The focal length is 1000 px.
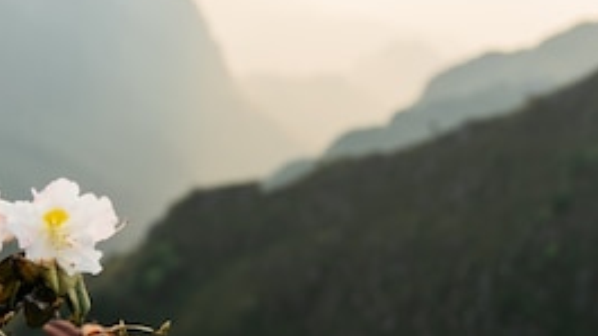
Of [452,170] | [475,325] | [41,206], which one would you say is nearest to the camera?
[41,206]

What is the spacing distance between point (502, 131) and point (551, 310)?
47.8 feet

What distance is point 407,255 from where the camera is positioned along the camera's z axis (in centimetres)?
4859

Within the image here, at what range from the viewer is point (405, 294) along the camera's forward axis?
46417 mm

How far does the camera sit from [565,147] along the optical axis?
51488mm

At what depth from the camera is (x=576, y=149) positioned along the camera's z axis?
1991 inches

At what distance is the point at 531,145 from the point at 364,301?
13402 millimetres

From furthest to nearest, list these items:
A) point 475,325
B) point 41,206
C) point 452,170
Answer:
point 452,170 → point 475,325 → point 41,206

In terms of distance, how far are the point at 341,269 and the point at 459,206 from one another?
275 inches

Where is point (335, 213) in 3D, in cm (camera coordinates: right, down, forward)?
(201, 249, 5474)

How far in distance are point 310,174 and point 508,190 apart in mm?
13460

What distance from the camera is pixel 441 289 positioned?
4572 centimetres

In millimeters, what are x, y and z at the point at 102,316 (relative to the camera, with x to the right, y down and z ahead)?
(-8491, 6472, 43536)

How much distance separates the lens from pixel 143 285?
5244 centimetres

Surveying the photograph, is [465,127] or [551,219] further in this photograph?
[465,127]

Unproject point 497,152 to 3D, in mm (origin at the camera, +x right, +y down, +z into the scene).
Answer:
(10651, -839, 52975)

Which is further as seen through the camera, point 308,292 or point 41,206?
point 308,292

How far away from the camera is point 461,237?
4796 centimetres

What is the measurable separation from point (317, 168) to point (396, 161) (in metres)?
5.69

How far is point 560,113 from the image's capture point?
55.0 metres

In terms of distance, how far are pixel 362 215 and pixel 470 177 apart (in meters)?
6.14

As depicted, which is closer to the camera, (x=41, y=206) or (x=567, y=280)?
(x=41, y=206)

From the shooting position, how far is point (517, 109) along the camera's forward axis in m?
57.0
